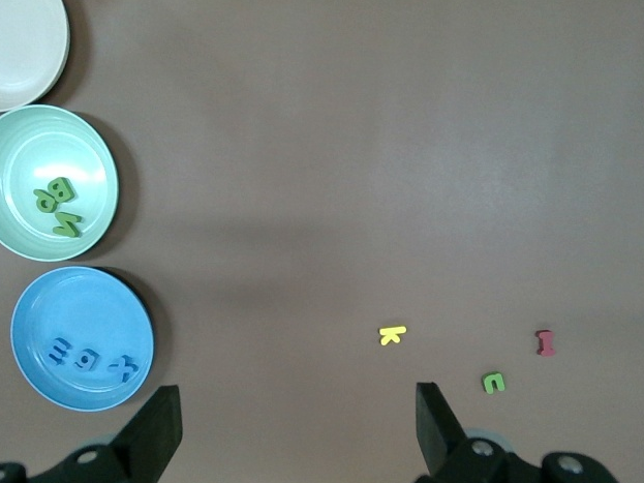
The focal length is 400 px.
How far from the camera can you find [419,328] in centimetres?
51.2

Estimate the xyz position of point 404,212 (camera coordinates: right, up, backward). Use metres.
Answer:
(0.103, 0.036, -0.500)

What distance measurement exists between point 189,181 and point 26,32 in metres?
0.283

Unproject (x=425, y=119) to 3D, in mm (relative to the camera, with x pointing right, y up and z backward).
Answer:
(126, 149, -486)

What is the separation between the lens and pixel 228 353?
53.8cm

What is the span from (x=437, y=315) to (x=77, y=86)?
0.554 meters

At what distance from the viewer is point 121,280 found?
530mm

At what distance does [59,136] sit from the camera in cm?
52.1

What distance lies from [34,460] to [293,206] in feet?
1.751

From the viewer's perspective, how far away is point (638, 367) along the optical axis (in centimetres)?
49.2

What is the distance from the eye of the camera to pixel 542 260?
1.608 feet

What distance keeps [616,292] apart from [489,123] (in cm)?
26.1

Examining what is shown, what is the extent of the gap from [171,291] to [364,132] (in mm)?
327

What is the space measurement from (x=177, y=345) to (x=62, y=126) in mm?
323

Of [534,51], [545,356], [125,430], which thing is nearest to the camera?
[125,430]

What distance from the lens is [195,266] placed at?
53.1cm

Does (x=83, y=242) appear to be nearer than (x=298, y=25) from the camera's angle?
No

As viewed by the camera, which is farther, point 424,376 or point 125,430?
point 424,376

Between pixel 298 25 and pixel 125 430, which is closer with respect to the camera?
pixel 125 430

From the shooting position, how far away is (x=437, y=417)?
0.120 meters

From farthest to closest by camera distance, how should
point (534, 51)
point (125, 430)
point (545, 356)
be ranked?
point (545, 356) > point (534, 51) > point (125, 430)

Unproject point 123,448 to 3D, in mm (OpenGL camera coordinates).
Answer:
(-56, -58, -112)

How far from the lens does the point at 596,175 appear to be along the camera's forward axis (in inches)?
18.69
